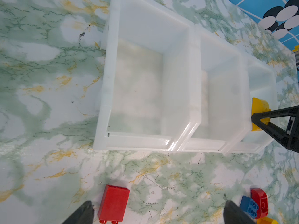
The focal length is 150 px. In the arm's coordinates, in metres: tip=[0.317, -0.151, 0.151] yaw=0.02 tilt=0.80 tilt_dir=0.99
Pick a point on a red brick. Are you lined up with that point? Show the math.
Red brick: at (113, 204)
Going straight down, the gripper lands at: (107, 176)
Error right in the picture ≈ 0.006 m
Error up in the picture ≈ -0.032 m
Picture right, in the arm's axes = (cos(yaw), sin(yaw)) = (cos(0.02), sin(0.02)) = (1.000, 0.020)
Picture up, in the arm's axes = (-sin(yaw), cos(yaw)) = (-0.020, 1.000)
Move = error right · picture right + error up · picture up = 0.006 · (1.000, 0.020) + (-0.032) · (-0.020, 1.000) = (0.007, -0.032) m
Target = tip + move = (0.317, -0.151) + (0.007, -0.032) = (0.324, -0.183) m
Distance to move = √(0.007² + (-0.032)²) = 0.033 m
Lined up (within 0.02 m)? 0.033 ≥ 0.02, so no
